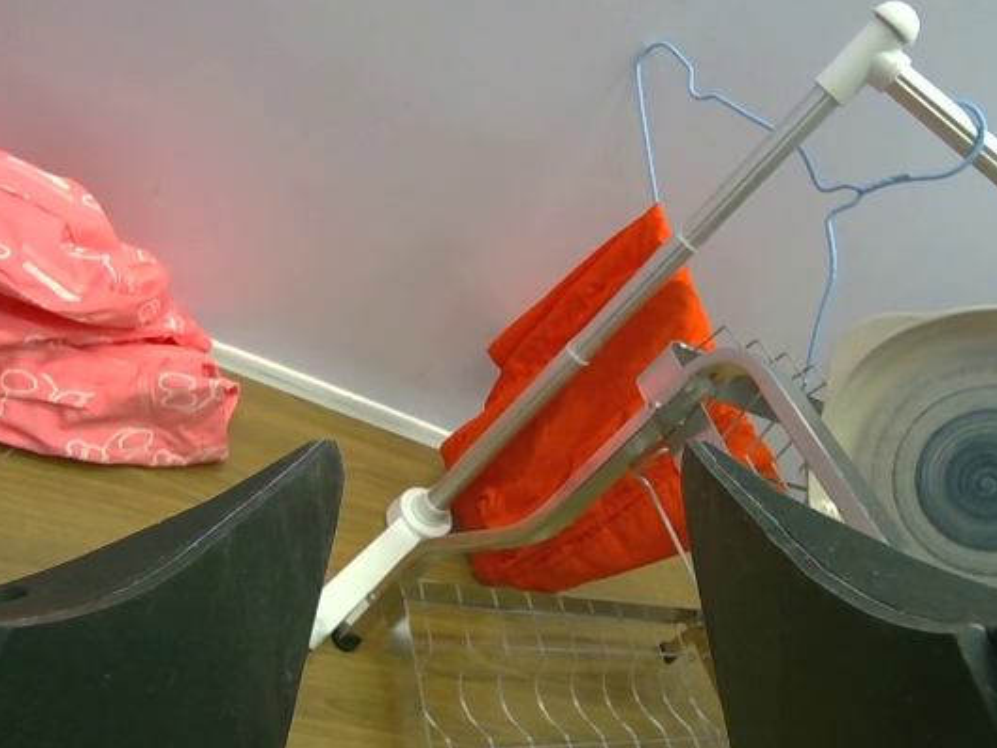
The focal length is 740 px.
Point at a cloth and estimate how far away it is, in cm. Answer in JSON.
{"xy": [68, 357], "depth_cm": 53.9}
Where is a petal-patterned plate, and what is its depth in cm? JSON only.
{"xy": [960, 413], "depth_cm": 38.3}
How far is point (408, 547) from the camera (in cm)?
66.4
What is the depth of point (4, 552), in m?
0.480
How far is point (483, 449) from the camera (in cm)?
64.7
